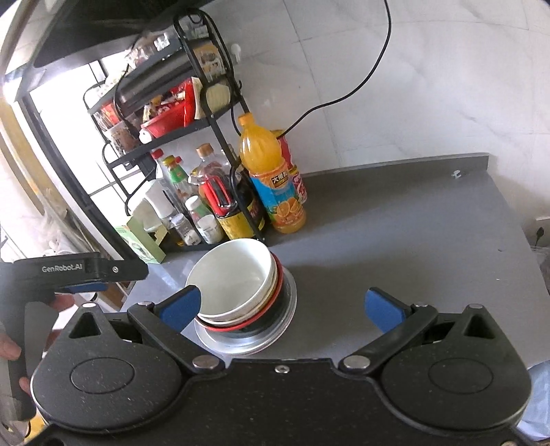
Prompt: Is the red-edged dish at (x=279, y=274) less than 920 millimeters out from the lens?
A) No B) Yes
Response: B

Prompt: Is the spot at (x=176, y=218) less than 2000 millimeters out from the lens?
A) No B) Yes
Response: B

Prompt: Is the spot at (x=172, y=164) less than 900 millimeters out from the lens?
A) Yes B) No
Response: A

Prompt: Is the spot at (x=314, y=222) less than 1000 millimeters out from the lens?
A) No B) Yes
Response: B

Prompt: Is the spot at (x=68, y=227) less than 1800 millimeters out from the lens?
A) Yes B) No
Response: A

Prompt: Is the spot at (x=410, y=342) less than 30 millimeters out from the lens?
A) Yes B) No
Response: B

